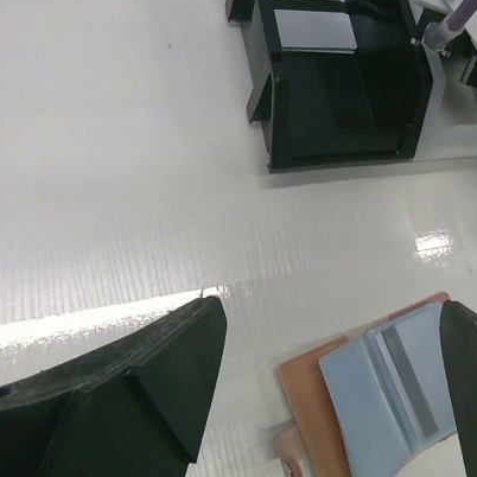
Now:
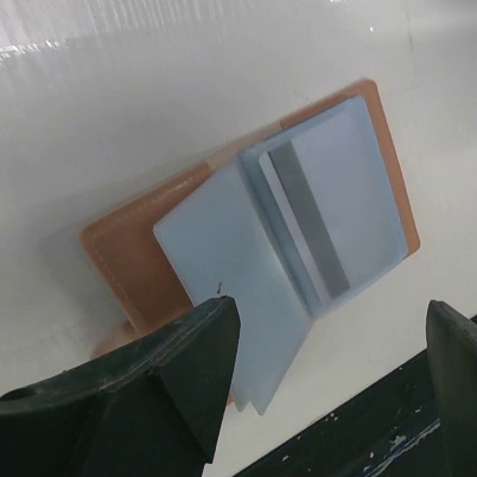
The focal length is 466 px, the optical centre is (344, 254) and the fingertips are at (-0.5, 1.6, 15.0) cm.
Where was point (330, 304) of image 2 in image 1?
[424, 441]
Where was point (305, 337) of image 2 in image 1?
[406, 463]
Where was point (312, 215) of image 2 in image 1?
[409, 373]
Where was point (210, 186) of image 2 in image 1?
[347, 347]
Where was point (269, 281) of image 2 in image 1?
[382, 415]
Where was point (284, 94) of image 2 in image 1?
[391, 300]
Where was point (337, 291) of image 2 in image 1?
[429, 432]
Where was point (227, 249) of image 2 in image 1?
[356, 388]
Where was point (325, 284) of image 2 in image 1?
[420, 424]
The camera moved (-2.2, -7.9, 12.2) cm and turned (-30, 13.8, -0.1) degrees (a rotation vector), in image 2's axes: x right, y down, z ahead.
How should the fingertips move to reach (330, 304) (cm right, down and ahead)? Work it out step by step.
Same point in image 1: (424, 441)
Lens distortion: small
With the camera's turn undone = (424, 441) rotated by (30, -13.8, 0.1) degrees = (307, 186)
Disparity in y = 186 - 304 = -118 px
Pixels from centre = 186 - 254 = -68 px
Depth = (focal length · move down - pixels from centre · move ahead) / disparity = (466 · (-7.9) - (-68) · 12.2) / (-118) = (-3681.4 - (-829.6)) / (-118) = -2851.8 / (-118) = 24.2 cm
Right of the camera = (x - centre x) · depth / focal length = (330 - 344) · 24.2 / 466 = -0.7 cm
Down from the camera = (y - centre y) · depth / focal length = (304 - 254) · 24.2 / 466 = 2.6 cm
From the fingertips = (right, down, depth) - fingertips = (-0.7, 2.6, 24.2) - (-0.5, 1.6, 15.0) = (-0.2, 1.0, 9.2) cm
Between the fingers? no
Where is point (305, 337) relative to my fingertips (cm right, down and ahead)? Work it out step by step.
Same point in image 1: (406, 463)
Lens distortion: small
With the camera's turn undone = (406, 463) rotated by (30, -13.8, 0.1) degrees = (290, 205)
Disparity in y = 205 - 337 = -132 px
Pixels from centre = 205 - 254 = -49 px
Depth = (focal length · move down - pixels from centre · move ahead) / disparity = (466 · (-7.9) - (-49) · 12.2) / (-132) = (-3681.4 - (-597.8)) / (-132) = -3083.6 / (-132) = 23.4 cm
Right of the camera = (x - centre x) · depth / focal length = (305 - 344) · 23.4 / 466 = -2.0 cm
Down from the camera = (y - centre y) · depth / focal length = (337 - 254) · 23.4 / 466 = 4.2 cm
From the fingertips = (right, down, depth) - fingertips = (-2.0, 4.2, 23.4) - (-0.5, 1.6, 15.0) = (-1.5, 2.6, 8.4) cm
Between the fingers? no
